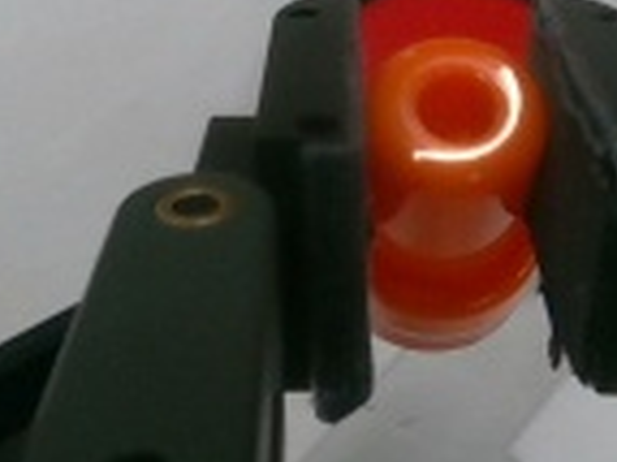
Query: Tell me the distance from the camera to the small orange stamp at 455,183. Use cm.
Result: 9.6 cm
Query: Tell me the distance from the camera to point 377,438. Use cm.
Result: 15.5 cm
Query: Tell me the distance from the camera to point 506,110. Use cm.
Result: 9.9 cm
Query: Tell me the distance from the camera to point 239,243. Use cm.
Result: 7.2 cm
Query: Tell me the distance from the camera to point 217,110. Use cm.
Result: 18.6 cm
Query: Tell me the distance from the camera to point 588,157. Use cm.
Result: 8.5 cm
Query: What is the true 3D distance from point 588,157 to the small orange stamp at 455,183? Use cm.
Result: 1.6 cm
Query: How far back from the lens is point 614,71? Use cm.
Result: 9.0 cm
